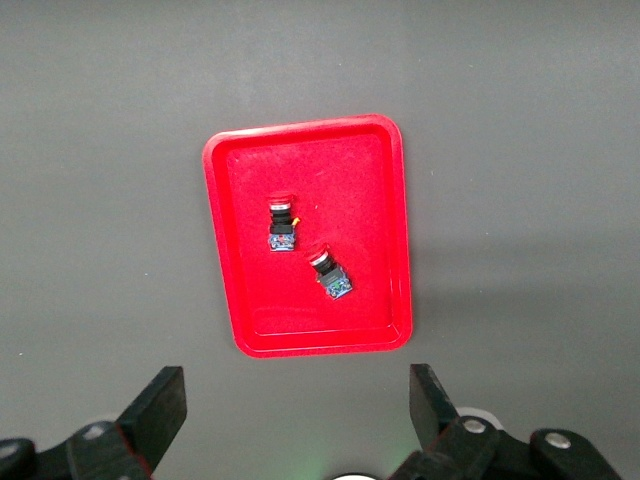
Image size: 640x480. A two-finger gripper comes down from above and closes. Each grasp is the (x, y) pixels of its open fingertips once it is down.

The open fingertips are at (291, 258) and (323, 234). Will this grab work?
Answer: No

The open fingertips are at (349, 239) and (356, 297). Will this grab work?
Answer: No

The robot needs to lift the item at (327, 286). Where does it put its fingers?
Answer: [[313, 282], [344, 258]]

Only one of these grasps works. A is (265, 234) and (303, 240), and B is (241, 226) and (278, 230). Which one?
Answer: A

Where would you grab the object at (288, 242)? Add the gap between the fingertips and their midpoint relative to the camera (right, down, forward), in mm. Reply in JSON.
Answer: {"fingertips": [[266, 220], [303, 222]], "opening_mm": 54, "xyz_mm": [-54, -33, 554]}

